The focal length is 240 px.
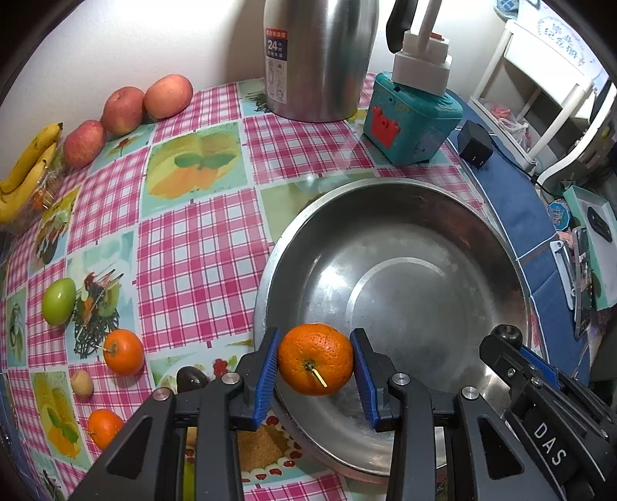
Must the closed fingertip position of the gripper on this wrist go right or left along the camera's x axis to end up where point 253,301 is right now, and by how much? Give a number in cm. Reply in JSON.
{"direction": "left", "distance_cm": 4.4}

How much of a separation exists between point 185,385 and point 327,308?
116 mm

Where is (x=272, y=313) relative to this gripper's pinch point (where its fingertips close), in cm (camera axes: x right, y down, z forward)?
(-2.4, -0.9, 1.0)

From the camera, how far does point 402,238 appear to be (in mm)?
196

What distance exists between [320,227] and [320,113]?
16.9cm

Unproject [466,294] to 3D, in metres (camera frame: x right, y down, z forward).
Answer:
(0.141, 0.021, 0.184)

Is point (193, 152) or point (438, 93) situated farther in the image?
point (193, 152)

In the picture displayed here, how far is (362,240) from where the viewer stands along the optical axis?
19.0cm

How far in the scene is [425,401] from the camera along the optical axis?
60 mm

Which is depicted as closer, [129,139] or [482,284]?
[482,284]

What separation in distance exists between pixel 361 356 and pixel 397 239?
13.4cm

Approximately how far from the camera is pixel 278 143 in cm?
22.5

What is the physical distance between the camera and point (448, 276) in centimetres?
18.9

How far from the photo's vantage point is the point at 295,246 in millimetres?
157

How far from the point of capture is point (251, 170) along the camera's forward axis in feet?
0.686

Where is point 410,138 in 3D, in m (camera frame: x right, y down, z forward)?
(0.094, -0.128, 0.187)

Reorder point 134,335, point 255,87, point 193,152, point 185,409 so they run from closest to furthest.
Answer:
1. point 185,409
2. point 134,335
3. point 193,152
4. point 255,87

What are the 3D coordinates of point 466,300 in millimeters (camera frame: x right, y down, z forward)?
(140, 26, 182)

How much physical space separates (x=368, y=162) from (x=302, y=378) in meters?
0.217

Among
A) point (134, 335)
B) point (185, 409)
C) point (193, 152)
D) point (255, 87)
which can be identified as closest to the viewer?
point (185, 409)

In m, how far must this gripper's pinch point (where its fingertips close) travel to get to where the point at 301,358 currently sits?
0.034

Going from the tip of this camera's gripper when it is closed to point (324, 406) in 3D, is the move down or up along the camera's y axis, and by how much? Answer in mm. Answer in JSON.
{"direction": "down", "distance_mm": 57}

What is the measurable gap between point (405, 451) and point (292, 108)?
0.305 meters

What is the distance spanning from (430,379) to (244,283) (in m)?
0.165

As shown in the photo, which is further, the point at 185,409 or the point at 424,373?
the point at 424,373

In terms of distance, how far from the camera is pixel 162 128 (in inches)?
9.09

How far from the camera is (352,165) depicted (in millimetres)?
221
